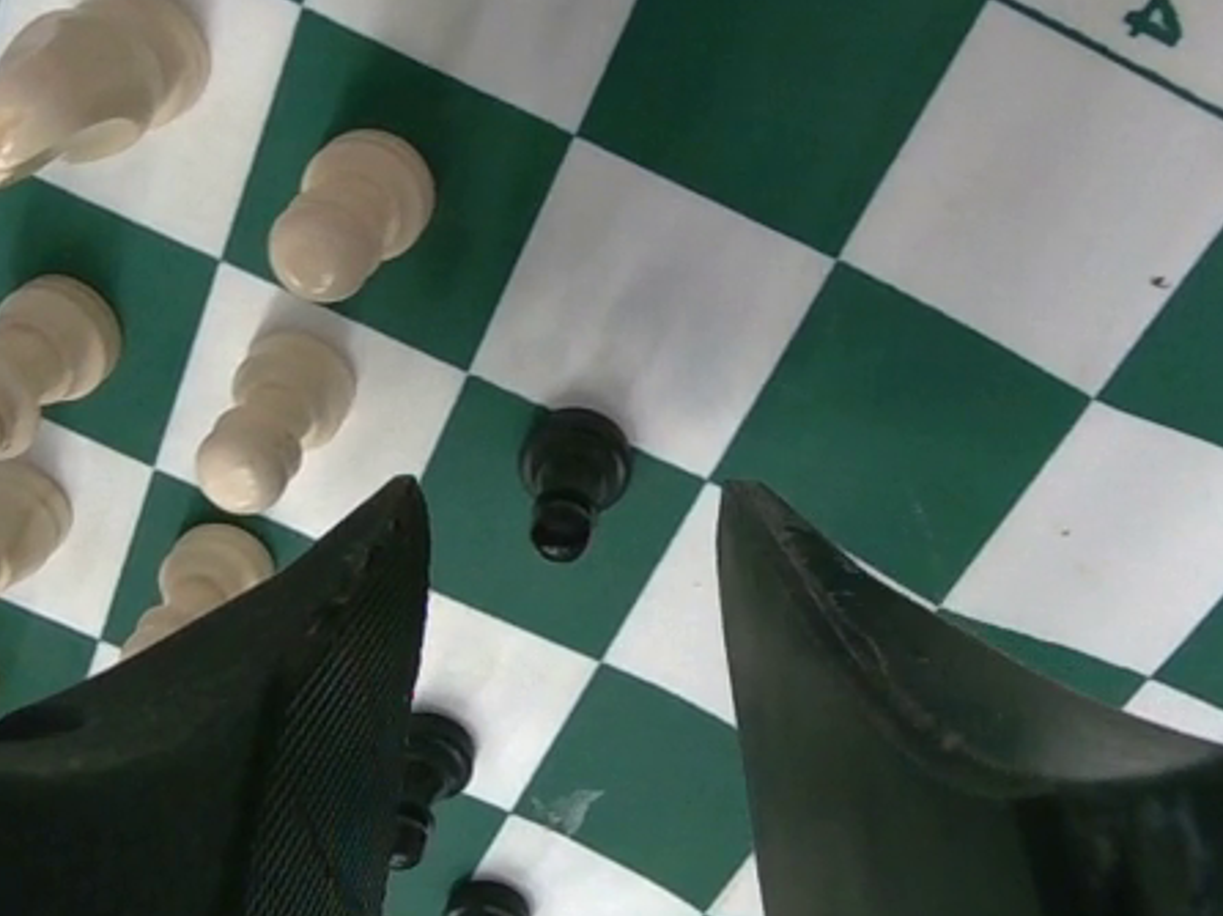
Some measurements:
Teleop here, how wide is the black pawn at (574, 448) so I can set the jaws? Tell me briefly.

It's about 1.4 cm across.

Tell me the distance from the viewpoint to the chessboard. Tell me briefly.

Close to 14.6 cm.

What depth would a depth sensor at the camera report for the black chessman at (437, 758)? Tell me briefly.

About 18.7 cm from the camera.

